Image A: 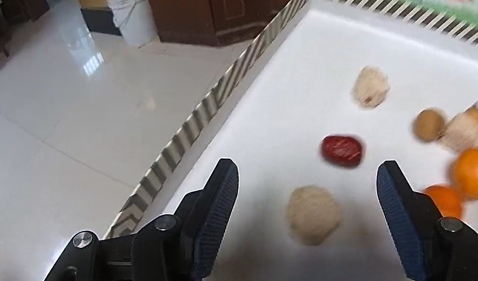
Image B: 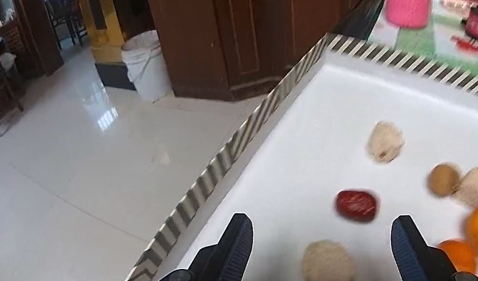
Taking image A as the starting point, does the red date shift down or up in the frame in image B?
down
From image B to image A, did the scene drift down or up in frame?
up
